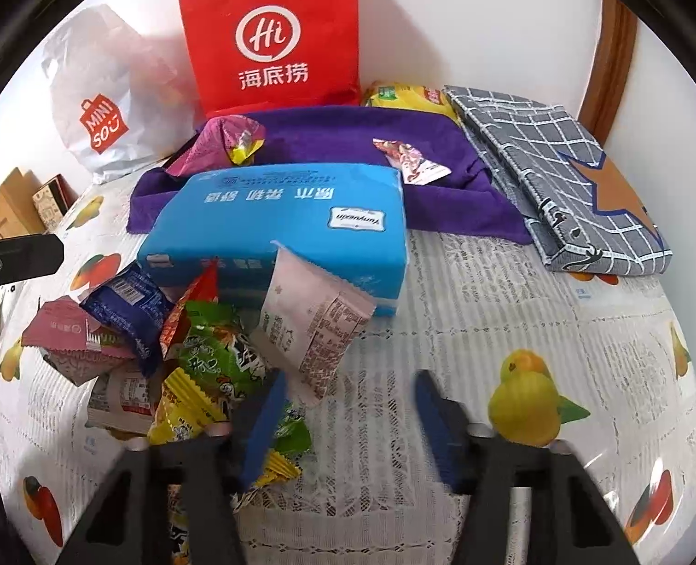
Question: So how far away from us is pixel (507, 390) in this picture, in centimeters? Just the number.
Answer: 13.7

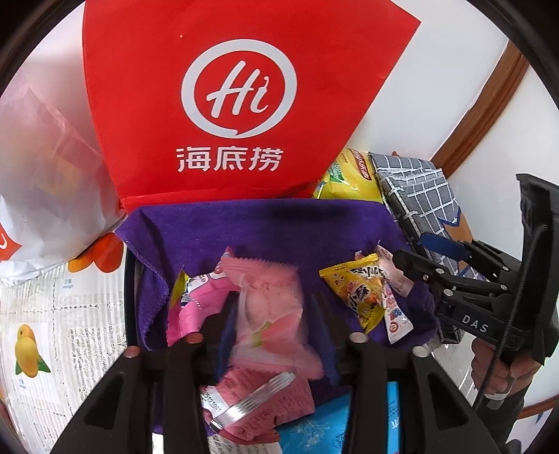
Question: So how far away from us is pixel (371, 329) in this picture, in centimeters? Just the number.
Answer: 19.6

